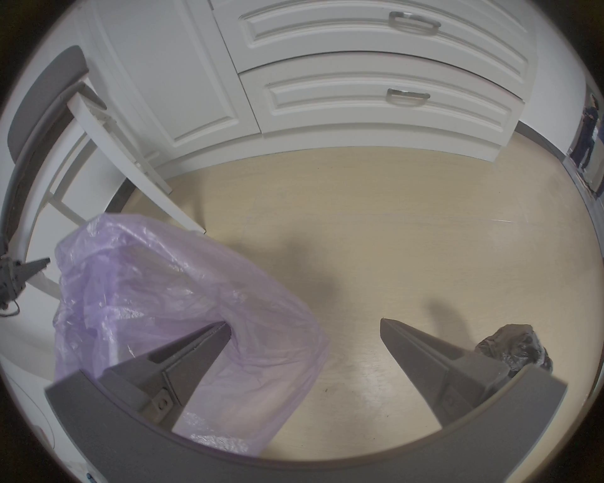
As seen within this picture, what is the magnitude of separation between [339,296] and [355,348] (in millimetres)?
89

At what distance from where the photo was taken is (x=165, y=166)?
544mm

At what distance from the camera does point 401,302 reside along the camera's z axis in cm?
23.3

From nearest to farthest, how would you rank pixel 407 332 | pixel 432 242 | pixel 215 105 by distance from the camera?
1. pixel 407 332
2. pixel 432 242
3. pixel 215 105

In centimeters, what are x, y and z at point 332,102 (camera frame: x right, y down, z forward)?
(7.7, -34.6, 32.5)

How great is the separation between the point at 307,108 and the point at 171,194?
0.594 m

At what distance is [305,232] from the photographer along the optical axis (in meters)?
0.332

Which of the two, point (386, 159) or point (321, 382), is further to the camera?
point (386, 159)

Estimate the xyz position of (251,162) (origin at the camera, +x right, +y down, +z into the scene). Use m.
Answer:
(-0.170, -0.267, 0.500)

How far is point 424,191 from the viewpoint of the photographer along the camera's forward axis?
1.049ft

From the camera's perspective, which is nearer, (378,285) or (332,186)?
(378,285)

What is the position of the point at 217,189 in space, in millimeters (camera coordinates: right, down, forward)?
(-271, -169, 471)

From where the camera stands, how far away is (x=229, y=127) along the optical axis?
1.314 ft

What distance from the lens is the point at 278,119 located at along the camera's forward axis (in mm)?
379

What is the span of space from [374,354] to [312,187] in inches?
14.31

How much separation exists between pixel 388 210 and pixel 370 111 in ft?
0.870

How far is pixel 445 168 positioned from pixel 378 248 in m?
0.349

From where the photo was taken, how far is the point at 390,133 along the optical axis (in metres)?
0.373

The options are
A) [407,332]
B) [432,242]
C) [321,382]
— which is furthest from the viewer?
[432,242]

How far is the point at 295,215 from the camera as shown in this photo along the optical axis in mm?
357

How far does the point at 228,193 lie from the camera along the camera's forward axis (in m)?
0.447

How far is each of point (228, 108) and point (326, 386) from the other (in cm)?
65.3

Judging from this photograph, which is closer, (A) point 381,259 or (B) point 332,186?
(A) point 381,259
